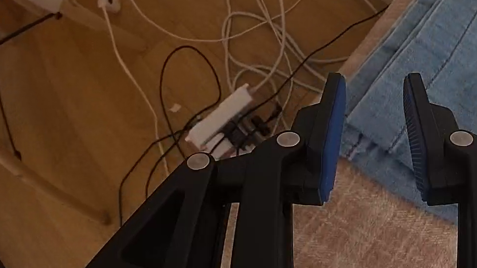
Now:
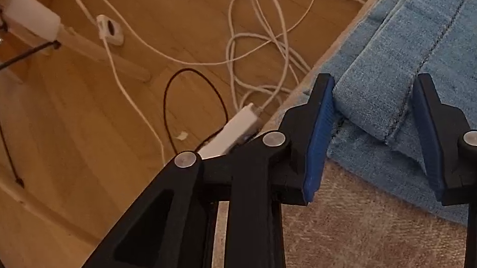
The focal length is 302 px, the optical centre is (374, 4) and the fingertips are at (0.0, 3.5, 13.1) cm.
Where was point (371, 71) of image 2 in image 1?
[383, 97]
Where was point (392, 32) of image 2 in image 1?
[402, 64]
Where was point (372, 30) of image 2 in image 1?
[386, 58]
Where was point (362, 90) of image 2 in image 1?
[375, 112]
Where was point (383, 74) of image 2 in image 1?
[392, 100]
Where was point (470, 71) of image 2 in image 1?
[459, 99]
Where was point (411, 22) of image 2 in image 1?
[418, 56]
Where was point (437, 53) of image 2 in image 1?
[436, 83]
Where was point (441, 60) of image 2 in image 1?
[438, 89]
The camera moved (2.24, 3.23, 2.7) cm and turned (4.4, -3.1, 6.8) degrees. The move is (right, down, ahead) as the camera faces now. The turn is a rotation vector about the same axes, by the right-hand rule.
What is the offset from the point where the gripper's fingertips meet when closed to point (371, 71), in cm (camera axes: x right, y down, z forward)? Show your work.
Match in image 1: (383, 97)
Lens distortion: too large to triangulate
Depth by eye ≈ 12.5 cm
Right of the camera = (x - centre x) × depth / focal length = (371 - 374) × 12.5 / 302 = -0.1 cm
Down from the camera = (y - centre y) × depth / focal length = (71 - 4) × 12.5 / 302 = 2.8 cm
Offset = (right, down, depth) - fingertips = (-0.1, 2.8, 12.5) - (0.0, 3.5, 13.1) = (-0.1, -0.7, -0.6) cm
Would closing now pinch that exact spot? yes
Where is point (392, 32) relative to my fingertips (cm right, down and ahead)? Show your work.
Match in image 1: (402, 64)
Lens distortion: small
Corrected for the turn = (402, 64) rotated by (-4.4, 3.1, -6.8) degrees = (428, 84)
Parallax in y = 84 - 32 = 52 px
Pixels from centre = 84 - 4 = 80 px
Depth = (focal length × move down - pixels from centre × move ahead) / parallax = (302 × 3.23 - 80 × 2.7) / 52 = (975.46 - 216) / 52 = 759.46 / 52 = 14.6 cm
Right of the camera = (x - centre x) × depth / focal length = (392 - 374) × 14.6 / 302 = 0.9 cm
Down from the camera = (y - centre y) × depth / focal length = (32 - 4) × 14.6 / 302 = 1.4 cm
Offset = (right, down, depth) - fingertips = (0.9, 1.4, 14.6) - (0.0, 3.5, 13.1) = (0.9, -2.1, 1.5) cm
Would closing now pinch that exact spot? no
